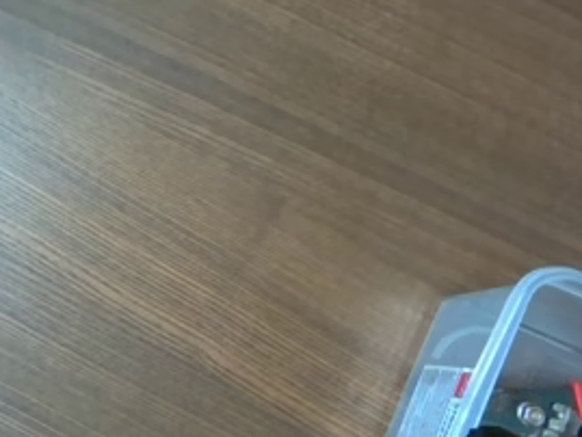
### Distance of the spot at pixel (306, 55) from the lens, in centimeters? Format: JSON
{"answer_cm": 41.6}

### How much distance separates the camera from the spot at pixel (176, 360), in centimeters? Format: JSON
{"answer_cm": 37.6}

### How far from the camera would you say the spot at pixel (5, 427) is, in centimeters? Format: JSON
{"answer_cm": 35.1}

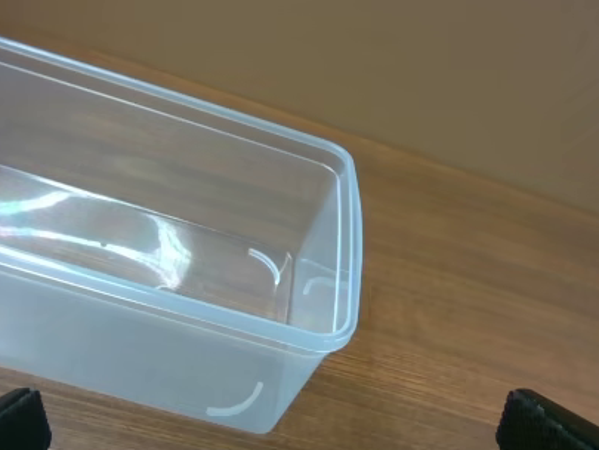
### Distance of the spot at pixel (499, 48) from the lens, in centimeters? Format: JSON
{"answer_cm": 55.5}

### How much distance separates the camera from the spot at pixel (434, 206), in centimeters? Format: JSON
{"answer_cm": 53.3}

### How far from the camera would you say the spot at pixel (271, 336) is, in centimeters? Format: JSON
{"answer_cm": 19.4}

